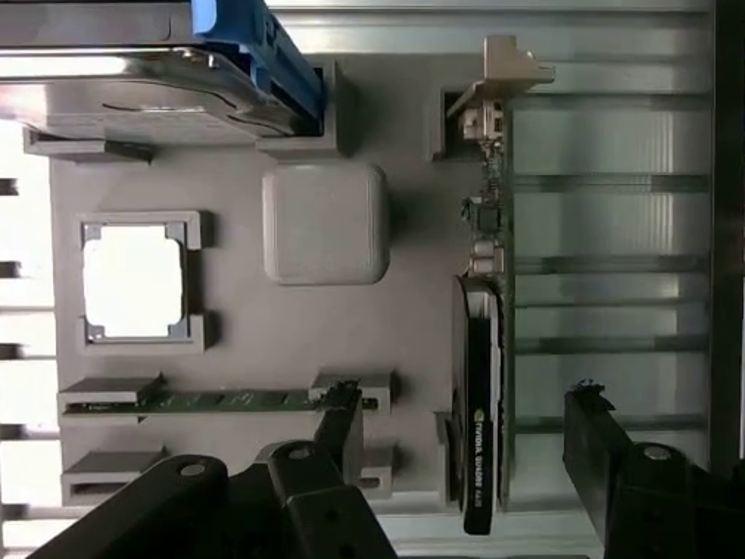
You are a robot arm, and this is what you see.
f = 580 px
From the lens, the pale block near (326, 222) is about 0.133m away.
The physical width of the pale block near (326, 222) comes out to 0.029m.
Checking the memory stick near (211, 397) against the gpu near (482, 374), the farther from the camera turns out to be the memory stick.
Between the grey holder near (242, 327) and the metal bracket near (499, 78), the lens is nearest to the metal bracket.
